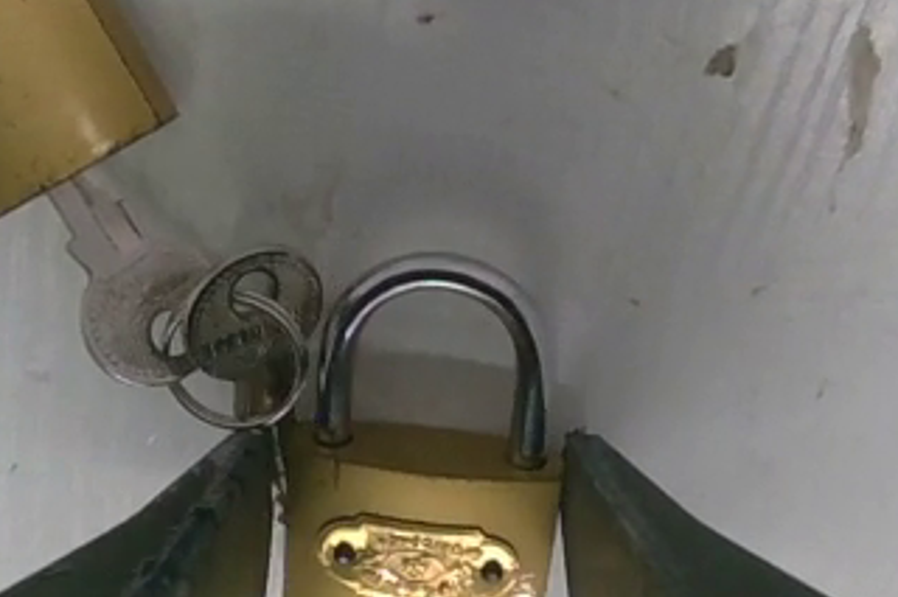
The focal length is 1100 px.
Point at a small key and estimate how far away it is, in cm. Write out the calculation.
Pixel: (138, 281)
Endpoints: (125, 206), (168, 386)
Apparent size = sqrt((168 - 125)**2 + (386 - 206)**2) = 185 px
Actual size ~ 2.4 cm
Depth = focal length * actual size / apparent size = 1100 * 2.4 / 185 = 14.3 cm
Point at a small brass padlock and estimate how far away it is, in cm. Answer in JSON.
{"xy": [419, 531], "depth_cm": 14.4}
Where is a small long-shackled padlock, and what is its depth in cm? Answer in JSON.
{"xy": [9, 71], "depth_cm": 12.3}
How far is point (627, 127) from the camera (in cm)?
13.2
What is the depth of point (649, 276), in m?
0.140
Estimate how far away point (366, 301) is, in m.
0.140
